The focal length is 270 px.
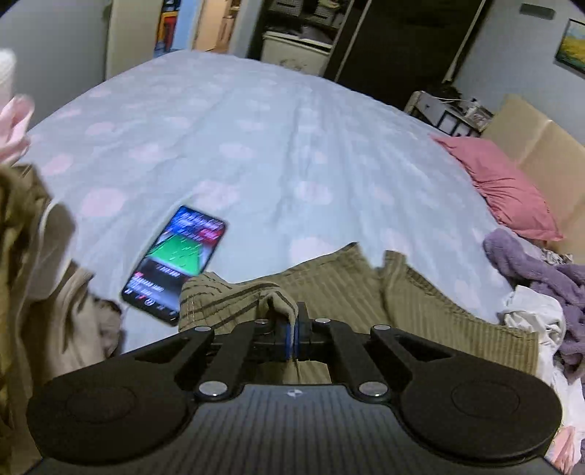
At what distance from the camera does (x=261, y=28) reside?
1818 mm

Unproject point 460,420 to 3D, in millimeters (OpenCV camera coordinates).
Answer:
(37, 39, 43)

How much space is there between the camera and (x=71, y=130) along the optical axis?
36.1 centimetres

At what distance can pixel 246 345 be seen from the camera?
0.085m

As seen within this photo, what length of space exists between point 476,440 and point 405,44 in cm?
248.2

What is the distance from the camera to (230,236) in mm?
299

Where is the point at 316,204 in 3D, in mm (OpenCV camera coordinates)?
(32, -57, 383)

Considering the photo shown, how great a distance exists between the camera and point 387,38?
65.40 inches

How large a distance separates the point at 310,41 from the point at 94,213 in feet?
7.830

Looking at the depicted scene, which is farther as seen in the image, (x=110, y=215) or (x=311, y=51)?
(x=311, y=51)

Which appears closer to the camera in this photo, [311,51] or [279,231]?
[279,231]

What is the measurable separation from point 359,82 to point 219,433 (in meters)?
2.470

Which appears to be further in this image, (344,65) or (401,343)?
(344,65)

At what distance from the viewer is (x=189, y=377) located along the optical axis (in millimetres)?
69

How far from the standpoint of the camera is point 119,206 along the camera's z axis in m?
0.273

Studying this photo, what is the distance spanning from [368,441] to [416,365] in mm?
29

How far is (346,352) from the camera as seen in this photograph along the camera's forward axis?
79 millimetres

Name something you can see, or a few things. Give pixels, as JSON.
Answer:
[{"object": "light blue bedsheet", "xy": [293, 146]}, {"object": "lit phone", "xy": [176, 263]}, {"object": "garment", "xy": [329, 285]}, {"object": "pink pillow", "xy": [505, 190]}]
